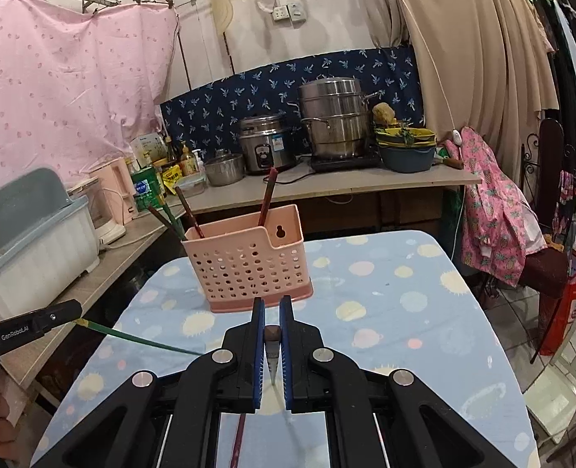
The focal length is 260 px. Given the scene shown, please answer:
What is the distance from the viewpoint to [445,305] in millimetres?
334

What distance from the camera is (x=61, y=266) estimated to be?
0.423 metres

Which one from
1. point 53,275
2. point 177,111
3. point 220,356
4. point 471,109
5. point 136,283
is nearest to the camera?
point 220,356

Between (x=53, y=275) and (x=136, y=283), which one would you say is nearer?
(x=53, y=275)

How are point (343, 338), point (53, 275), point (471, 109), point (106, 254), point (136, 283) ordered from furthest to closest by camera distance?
point (471, 109) → point (136, 283) → point (106, 254) → point (53, 275) → point (343, 338)

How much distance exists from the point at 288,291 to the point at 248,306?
73mm

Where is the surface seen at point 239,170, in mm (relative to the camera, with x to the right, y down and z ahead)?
(-216, -286, 1130)

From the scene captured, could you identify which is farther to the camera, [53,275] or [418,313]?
[53,275]

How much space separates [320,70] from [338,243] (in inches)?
39.43

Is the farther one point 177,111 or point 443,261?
point 177,111

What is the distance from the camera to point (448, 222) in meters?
0.927

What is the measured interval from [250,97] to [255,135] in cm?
34.1

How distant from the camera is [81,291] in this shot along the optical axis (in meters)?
0.447

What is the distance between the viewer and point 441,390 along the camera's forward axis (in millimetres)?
220

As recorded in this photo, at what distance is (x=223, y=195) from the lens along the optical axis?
98.2 cm

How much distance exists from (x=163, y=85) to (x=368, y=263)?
1476 mm

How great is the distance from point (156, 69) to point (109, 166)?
778 millimetres

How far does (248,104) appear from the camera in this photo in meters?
1.239

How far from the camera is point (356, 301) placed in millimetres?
394

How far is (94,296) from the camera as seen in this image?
0.436 meters

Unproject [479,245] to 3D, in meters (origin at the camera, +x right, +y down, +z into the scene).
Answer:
(0.749, 0.038, 0.809)

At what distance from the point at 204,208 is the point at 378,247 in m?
0.618

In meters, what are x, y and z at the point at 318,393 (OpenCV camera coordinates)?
(0.009, 0.044, 0.062)
